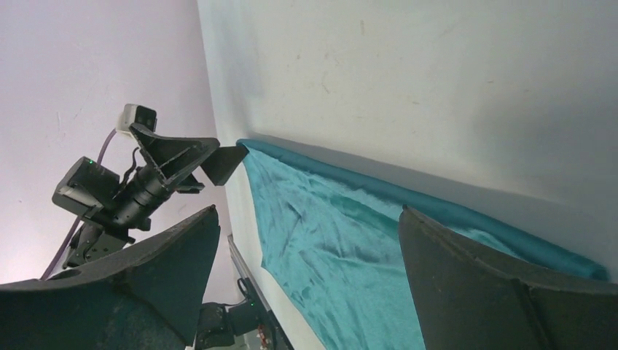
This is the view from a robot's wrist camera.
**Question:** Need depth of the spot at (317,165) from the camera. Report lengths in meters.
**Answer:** 0.293

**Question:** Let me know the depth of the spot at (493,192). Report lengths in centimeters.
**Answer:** 14.5

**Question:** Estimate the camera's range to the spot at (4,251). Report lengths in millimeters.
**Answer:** 716

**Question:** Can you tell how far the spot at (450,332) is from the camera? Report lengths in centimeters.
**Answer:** 9.4

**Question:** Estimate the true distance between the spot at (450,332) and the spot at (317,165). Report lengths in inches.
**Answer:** 8.3

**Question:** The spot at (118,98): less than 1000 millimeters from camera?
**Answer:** yes

